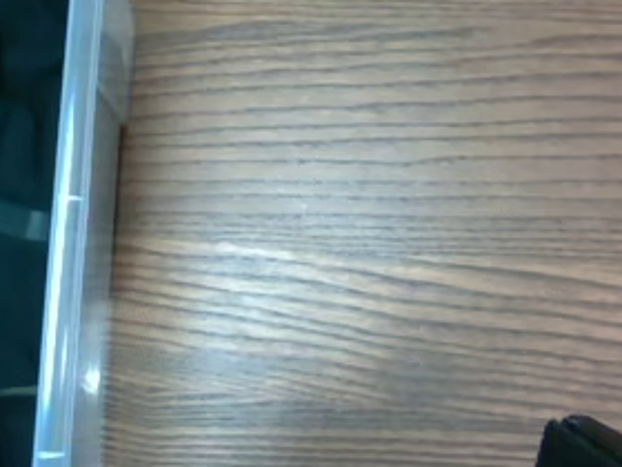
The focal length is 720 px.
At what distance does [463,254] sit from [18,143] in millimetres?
216

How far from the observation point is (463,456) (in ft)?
1.16

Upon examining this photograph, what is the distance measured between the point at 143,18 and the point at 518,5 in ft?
0.65

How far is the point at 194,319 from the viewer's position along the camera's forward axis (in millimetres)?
359

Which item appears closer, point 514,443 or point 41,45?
point 41,45

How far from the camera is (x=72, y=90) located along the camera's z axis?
0.763 feet

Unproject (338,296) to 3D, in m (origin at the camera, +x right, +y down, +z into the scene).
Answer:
(0.012, 0.031, 0.363)

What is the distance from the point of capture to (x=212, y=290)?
1.185 ft

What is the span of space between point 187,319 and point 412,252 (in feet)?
0.38

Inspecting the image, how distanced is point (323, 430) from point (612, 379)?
0.14 meters

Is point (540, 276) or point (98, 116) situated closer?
point (98, 116)

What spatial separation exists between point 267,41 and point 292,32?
14 millimetres

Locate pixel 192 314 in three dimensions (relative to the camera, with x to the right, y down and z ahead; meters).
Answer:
(-0.060, 0.041, 0.359)

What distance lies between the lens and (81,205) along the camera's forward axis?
9.09 inches

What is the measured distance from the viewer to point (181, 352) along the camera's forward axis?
1.169 feet

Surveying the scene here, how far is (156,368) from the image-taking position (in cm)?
35.5

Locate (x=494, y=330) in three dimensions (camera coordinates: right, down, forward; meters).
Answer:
(0.085, 0.045, 0.363)

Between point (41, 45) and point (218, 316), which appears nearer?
point (41, 45)

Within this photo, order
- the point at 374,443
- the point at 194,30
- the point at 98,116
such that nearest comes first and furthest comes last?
the point at 98,116 < the point at 374,443 < the point at 194,30

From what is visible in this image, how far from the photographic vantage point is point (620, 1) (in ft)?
1.28

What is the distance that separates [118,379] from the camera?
1.161 ft

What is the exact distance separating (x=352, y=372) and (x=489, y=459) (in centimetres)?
7.3

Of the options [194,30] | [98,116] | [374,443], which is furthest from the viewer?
[194,30]
